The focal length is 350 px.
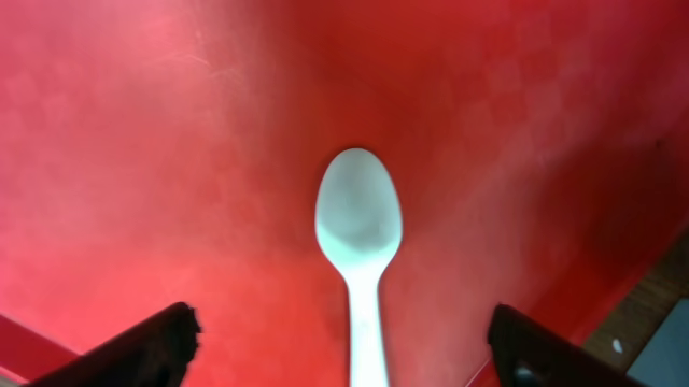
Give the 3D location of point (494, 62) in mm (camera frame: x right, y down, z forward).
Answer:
(57, -49, 130)

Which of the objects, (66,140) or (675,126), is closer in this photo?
(675,126)

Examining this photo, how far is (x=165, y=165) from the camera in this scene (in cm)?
14.9

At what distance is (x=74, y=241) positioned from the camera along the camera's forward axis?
0.161 m

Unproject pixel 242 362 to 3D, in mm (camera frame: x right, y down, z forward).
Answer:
(-47, 82, 167)

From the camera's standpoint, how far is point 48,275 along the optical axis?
16.6 cm

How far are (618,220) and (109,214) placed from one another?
0.216m

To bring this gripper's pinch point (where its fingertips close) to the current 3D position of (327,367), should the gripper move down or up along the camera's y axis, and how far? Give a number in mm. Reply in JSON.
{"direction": "down", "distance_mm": 47}

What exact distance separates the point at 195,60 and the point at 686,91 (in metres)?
0.185

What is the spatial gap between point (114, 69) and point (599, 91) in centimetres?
19.0

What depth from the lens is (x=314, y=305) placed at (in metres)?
0.157

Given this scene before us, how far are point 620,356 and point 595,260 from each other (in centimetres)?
4.8

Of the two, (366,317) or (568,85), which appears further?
(366,317)

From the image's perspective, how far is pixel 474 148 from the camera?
137 millimetres

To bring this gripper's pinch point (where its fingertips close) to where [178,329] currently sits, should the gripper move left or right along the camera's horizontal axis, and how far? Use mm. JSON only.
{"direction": "left", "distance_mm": 39}

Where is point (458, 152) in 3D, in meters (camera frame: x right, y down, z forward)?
(0.046, -0.016, 0.138)

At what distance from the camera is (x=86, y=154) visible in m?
0.151

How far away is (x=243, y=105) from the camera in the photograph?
141 millimetres

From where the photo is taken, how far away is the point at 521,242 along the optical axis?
14.3cm

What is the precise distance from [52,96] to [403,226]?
0.520 feet

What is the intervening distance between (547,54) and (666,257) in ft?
0.316

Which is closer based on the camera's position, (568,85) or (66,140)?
(568,85)

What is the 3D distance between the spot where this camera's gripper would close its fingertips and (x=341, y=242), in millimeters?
55

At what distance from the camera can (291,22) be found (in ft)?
0.436

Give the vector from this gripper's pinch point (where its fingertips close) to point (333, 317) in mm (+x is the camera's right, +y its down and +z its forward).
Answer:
(-3, 22, 63)
